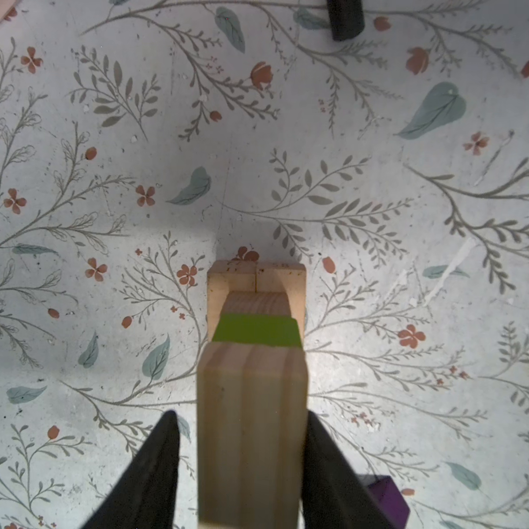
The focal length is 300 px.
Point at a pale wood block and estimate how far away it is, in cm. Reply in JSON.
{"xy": [250, 379], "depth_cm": 7.5}
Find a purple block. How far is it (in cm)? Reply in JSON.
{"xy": [382, 489], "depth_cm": 18.8}
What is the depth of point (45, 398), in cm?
20.6
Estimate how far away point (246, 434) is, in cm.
7.8
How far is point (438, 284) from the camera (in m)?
0.166
